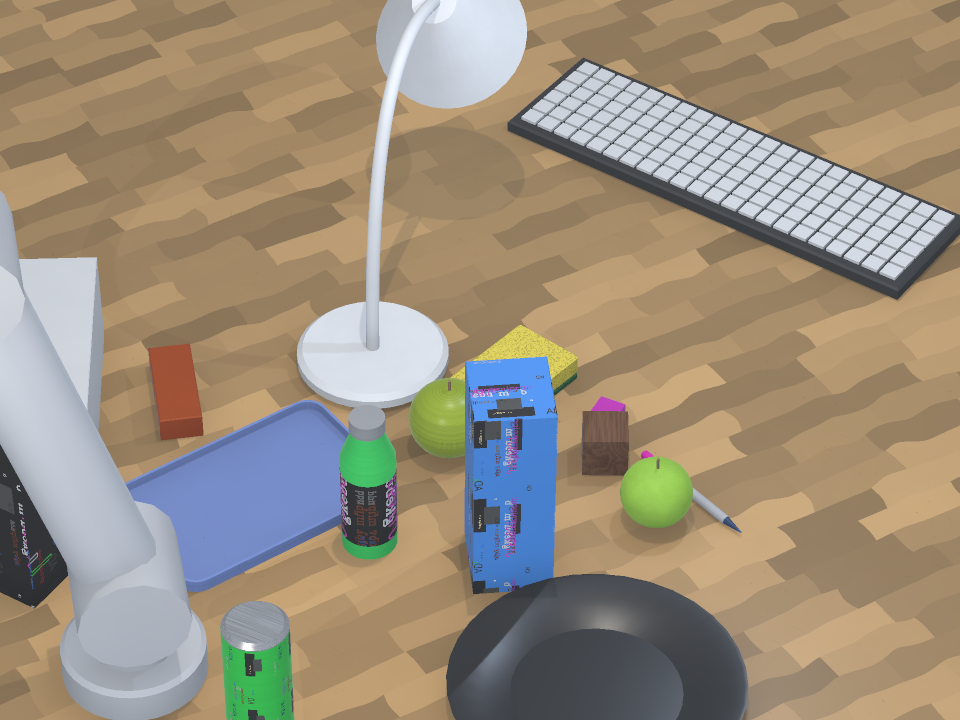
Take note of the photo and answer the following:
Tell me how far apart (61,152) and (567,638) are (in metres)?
0.80

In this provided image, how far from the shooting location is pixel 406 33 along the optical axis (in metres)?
2.85

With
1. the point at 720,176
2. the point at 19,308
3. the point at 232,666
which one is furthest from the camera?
the point at 720,176

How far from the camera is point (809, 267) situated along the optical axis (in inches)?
120.33

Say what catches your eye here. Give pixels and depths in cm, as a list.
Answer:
- tray [250,492]: 282.3 cm
- box [509,473]: 265.0 cm

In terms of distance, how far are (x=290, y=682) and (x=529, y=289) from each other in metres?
0.60

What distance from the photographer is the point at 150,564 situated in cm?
256.4

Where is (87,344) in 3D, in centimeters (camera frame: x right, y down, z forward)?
(-33.5, -1.3, 283.0)

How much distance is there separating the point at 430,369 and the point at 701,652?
15.85 inches

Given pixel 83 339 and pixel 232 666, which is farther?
pixel 83 339

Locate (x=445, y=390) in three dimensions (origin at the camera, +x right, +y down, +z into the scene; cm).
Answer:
(-2.9, 2.6, 282.9)

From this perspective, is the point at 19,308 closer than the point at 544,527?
Yes

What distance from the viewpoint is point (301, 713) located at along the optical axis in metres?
2.64

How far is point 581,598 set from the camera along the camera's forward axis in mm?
2718

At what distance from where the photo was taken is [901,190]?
312.0 cm

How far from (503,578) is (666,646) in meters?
0.15

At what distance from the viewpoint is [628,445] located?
2.82 metres

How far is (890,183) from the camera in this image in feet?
10.34
